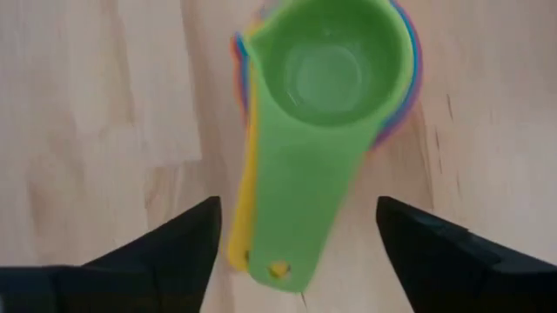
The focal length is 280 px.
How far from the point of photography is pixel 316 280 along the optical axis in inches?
6.87

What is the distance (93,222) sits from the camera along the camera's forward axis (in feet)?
0.64

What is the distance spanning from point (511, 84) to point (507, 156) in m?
0.04

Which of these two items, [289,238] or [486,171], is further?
[486,171]

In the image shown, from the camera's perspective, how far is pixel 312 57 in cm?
13.0

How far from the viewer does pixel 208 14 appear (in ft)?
0.62

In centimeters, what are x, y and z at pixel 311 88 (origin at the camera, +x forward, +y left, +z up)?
(12.9, -1.6, 3.2)

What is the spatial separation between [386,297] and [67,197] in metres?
0.22

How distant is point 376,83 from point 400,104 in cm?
1.4

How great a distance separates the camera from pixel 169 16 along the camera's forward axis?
19.2cm

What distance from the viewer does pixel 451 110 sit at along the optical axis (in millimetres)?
167

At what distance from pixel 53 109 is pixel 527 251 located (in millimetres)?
321

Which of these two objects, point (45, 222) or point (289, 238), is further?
point (45, 222)

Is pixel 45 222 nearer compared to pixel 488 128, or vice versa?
pixel 488 128

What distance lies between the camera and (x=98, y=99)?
0.646 feet

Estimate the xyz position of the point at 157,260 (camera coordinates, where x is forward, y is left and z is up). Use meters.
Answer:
(0.060, 0.026, -0.022)

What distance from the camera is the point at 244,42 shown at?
0.395ft

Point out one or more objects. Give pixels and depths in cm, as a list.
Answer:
- nested measuring cups [326,113]: 12.7 cm
- tabletop [96,103]: 19.7 cm
